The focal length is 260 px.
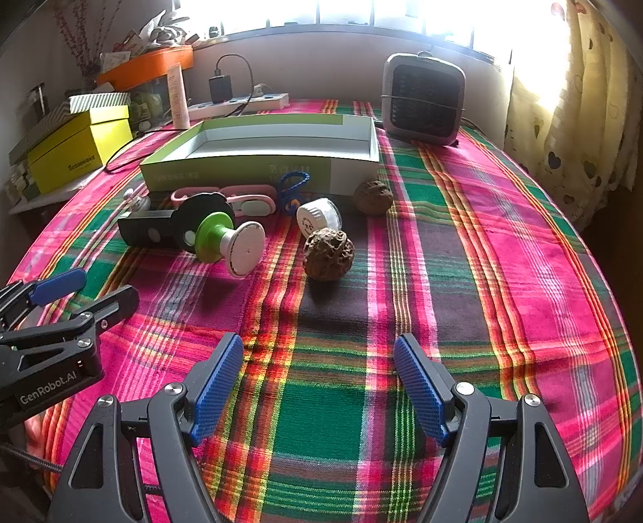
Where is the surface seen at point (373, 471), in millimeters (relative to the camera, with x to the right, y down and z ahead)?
(22, 87, 78)

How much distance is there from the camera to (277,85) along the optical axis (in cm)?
57.5

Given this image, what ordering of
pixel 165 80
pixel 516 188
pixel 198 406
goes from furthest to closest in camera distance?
pixel 165 80 > pixel 516 188 > pixel 198 406

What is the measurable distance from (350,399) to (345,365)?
0.02 metres

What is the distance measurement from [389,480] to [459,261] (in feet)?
0.47

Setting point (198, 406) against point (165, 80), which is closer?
point (198, 406)

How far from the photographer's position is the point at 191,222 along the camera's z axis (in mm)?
154

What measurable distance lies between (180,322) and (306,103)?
0.55 meters

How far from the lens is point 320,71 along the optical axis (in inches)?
21.27

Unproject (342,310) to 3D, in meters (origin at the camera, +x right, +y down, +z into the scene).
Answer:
(0.011, 0.026, 0.135)

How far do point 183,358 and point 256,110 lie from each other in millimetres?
504

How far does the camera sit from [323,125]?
297 mm

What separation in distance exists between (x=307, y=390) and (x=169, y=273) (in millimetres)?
120

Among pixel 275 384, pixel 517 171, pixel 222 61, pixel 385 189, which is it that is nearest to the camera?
pixel 275 384

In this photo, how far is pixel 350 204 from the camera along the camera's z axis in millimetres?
203

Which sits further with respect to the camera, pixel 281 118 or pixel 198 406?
pixel 281 118

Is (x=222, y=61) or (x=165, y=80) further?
(x=222, y=61)

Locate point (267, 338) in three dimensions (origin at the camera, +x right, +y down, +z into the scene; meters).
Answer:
(-0.027, 0.039, 0.123)

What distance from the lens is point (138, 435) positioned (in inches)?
2.05

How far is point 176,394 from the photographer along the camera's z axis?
6.4 centimetres

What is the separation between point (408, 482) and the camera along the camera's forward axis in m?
0.07

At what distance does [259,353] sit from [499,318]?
0.14 m

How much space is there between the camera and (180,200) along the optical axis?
183 mm
